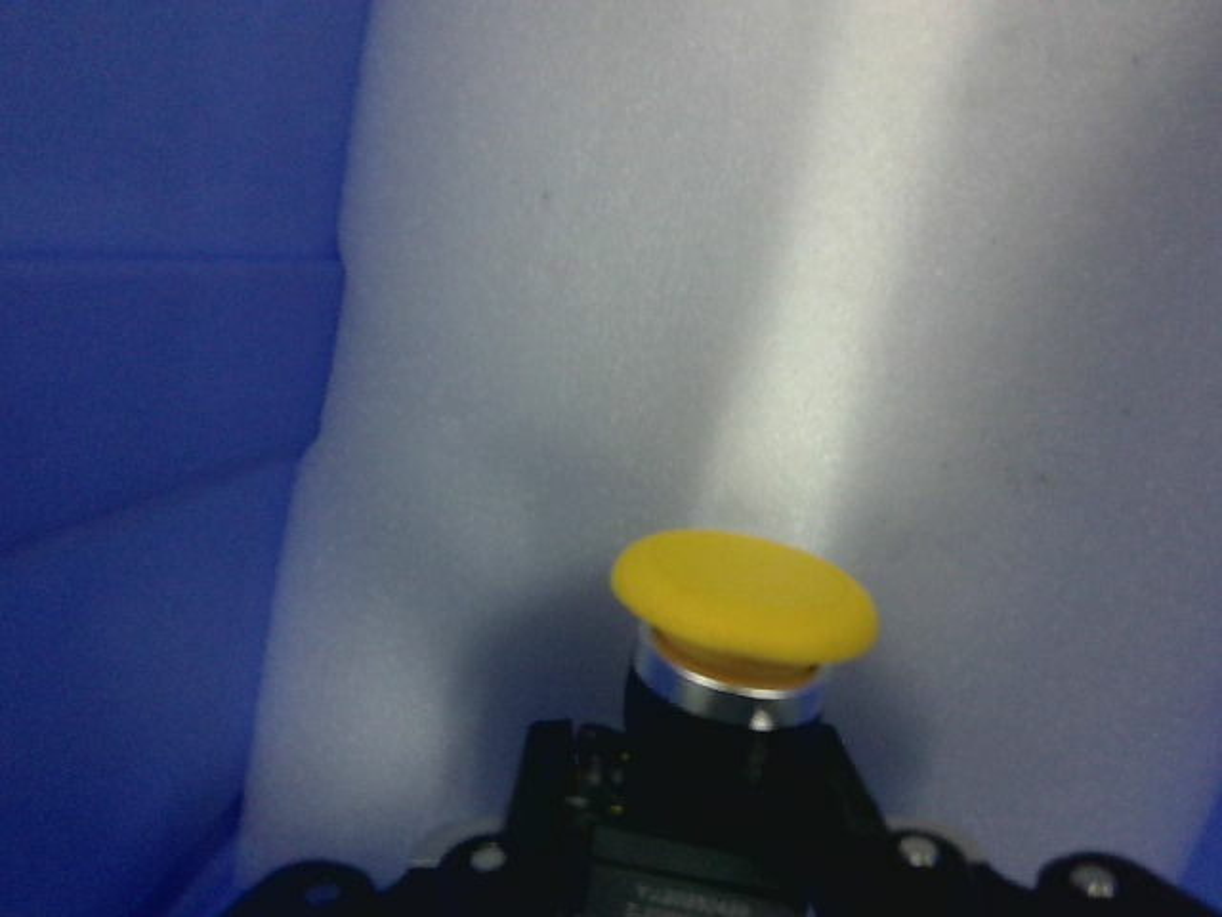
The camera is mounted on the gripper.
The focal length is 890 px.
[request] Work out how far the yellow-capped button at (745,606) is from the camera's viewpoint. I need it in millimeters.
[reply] Looks like 131 mm.
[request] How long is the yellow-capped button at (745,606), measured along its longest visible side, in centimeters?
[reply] 4.3 cm.
